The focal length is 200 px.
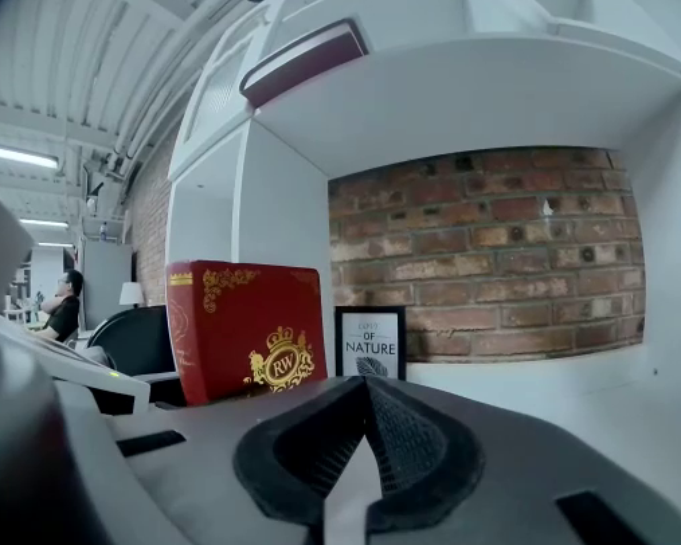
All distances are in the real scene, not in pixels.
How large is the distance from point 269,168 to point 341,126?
0.444 ft

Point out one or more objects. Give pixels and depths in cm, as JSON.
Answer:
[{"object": "brick back wall", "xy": [498, 251], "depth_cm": 35.6}]

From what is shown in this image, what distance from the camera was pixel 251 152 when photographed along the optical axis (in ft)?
0.873

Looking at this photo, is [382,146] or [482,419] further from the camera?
[382,146]

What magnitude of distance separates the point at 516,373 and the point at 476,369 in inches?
3.35

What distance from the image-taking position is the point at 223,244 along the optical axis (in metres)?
0.500

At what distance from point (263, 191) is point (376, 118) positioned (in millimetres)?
208

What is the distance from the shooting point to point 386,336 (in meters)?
0.383

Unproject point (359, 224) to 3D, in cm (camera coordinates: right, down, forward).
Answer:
(4.7, -12.2, 51.1)

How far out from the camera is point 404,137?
1.038 ft

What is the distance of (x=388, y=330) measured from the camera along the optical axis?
38.2 centimetres

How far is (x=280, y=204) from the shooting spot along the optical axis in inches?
12.51

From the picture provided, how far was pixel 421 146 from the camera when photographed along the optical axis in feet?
1.114

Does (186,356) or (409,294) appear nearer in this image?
(186,356)

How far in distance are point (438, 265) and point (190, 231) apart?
0.570 metres

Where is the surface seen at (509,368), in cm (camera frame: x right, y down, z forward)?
(32.8, 18.9, 29.5)

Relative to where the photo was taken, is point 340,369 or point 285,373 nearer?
point 285,373

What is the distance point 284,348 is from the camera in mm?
191
